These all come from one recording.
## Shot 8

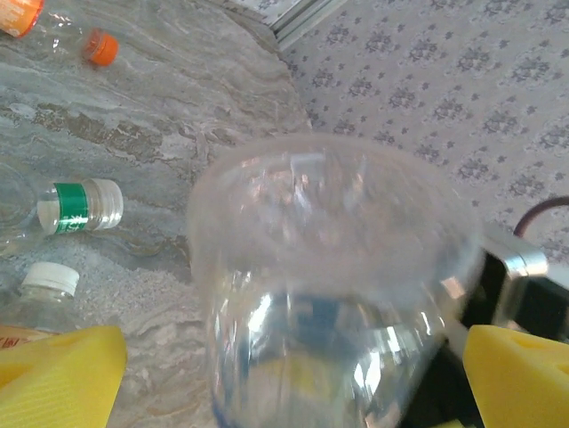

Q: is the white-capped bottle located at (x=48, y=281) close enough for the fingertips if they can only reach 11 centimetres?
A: no
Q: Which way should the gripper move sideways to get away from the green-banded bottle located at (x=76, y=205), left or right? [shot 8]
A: right
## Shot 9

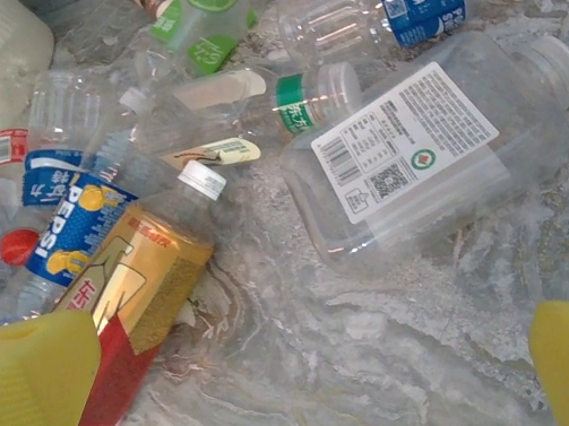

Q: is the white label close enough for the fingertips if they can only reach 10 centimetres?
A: no
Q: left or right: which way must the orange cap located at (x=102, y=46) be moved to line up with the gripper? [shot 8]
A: right
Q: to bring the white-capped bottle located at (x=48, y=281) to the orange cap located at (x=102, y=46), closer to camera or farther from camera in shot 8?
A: farther
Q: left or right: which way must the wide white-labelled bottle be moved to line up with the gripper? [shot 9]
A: left
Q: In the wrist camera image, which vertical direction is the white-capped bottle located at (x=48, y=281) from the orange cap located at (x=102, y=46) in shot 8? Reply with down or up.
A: down
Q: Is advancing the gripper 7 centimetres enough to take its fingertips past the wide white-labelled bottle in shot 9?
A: no
